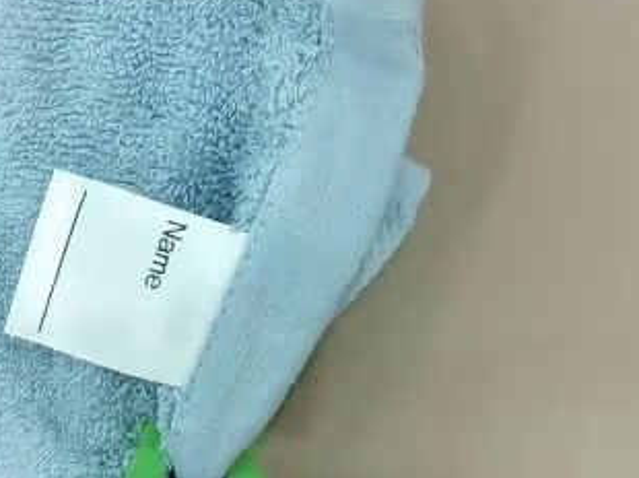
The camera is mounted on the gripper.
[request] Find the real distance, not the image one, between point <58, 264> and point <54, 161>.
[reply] 0.019 m.
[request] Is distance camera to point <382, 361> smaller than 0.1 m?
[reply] No.
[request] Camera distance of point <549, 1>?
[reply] 0.128 m.
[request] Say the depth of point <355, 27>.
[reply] 0.119 m.
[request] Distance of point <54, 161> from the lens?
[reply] 0.130 m.
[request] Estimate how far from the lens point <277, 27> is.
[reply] 0.120 m.
